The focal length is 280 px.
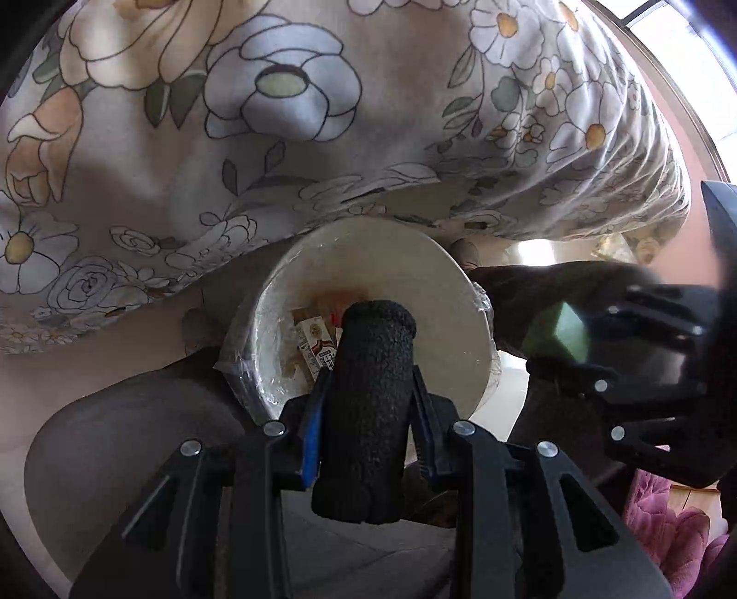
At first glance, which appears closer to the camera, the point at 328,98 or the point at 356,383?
the point at 328,98

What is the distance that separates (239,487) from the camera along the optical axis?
0.167 feet

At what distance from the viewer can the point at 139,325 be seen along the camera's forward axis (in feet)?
1.385

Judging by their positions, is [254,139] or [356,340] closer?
[254,139]

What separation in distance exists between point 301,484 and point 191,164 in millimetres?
108

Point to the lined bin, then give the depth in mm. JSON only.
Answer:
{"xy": [461, 294], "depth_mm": 297}

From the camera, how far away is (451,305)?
0.319 meters

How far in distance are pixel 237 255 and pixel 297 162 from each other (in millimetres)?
139

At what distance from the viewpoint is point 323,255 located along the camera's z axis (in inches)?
11.77

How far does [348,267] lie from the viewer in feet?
1.258

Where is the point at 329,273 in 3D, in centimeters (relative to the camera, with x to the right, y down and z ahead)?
(-5.8, -4.6, 38.1)

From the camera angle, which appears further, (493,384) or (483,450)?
(493,384)

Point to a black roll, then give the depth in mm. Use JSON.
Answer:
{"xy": [368, 405], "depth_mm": 88}

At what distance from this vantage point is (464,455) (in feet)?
0.220

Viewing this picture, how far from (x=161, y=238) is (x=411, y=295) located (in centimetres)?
31.6

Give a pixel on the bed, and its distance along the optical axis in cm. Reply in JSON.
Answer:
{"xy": [277, 115], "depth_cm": 6.9}

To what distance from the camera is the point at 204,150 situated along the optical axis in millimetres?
72

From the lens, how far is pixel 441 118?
0.087 metres

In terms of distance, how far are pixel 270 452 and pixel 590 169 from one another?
0.783ft

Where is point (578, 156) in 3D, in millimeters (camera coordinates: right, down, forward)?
(126, -92, 120)
